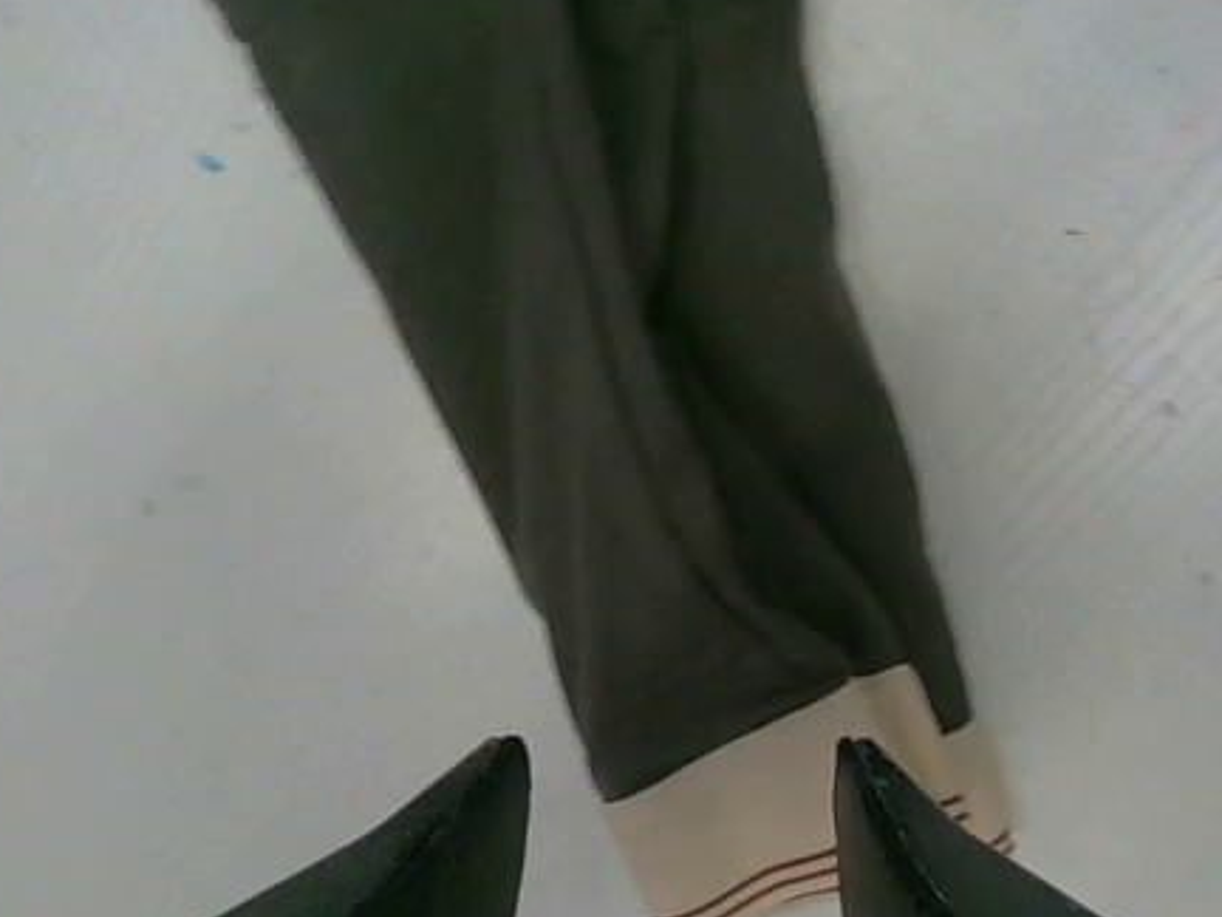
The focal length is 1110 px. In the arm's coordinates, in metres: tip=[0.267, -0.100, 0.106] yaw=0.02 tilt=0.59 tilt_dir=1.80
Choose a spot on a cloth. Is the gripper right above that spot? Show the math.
Cloth: pixel (536, 83)
Going straight down, the gripper lands at: (736, 632)
Gap right in the picture ≈ -0.038 m
Gap up in the picture ≈ 0.095 m
Picture right, in the arm's axes = (cos(yaw), sin(yaw)) = (cos(0.02), sin(0.02)) = (1.000, 0.020)
Picture up, in the arm's axes = (-sin(yaw), cos(yaw)) = (-0.020, 1.000)
Move = gap right × picture right + gap up × picture up = -0.038 × (1.000, 0.020) + 0.095 × (-0.020, 1.000) = (-0.040, 0.094) m
New position = tip + move = (0.267, -0.100) + (-0.040, 0.094) = (0.227, -0.006) m
Length of the move = √((-0.040)² + 0.094²) = 0.102 m
Lined up (within 0.02 m)? 0.102 ≥ 0.02, so no
